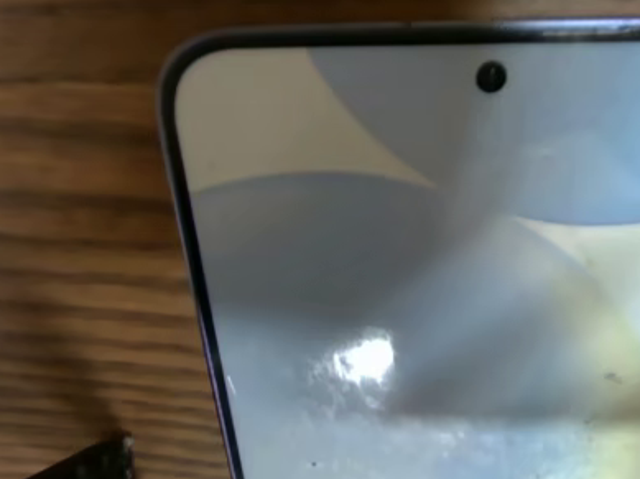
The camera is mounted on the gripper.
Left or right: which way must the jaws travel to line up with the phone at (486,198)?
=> right
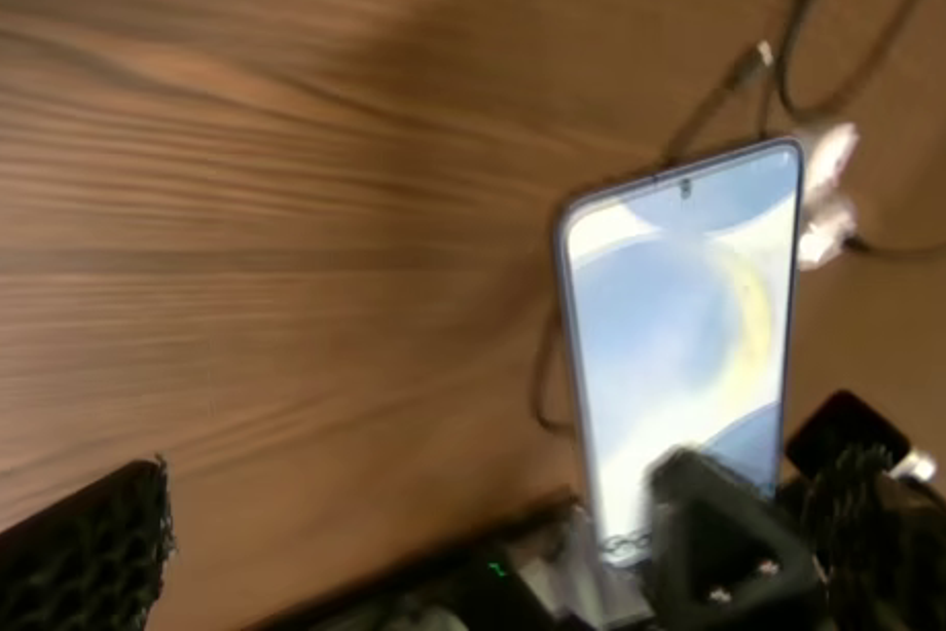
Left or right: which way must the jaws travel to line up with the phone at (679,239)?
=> right
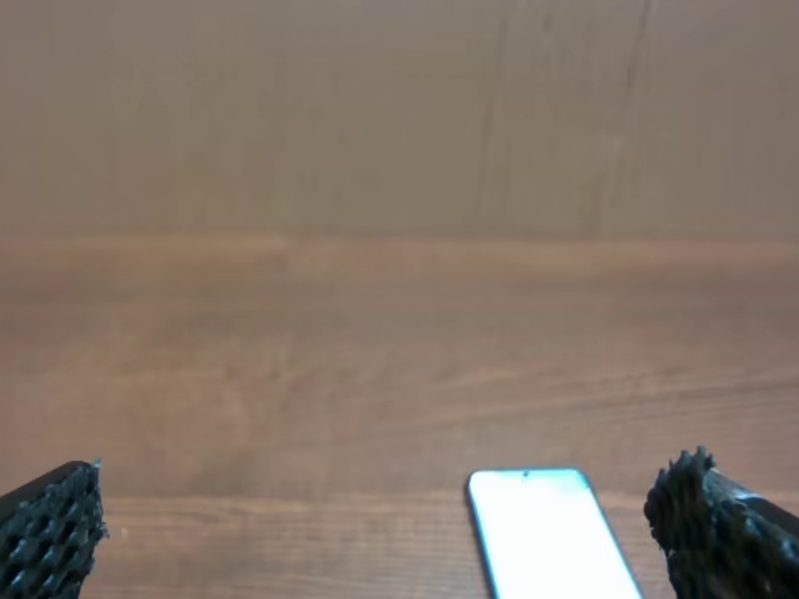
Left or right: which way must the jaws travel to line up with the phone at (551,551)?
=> right
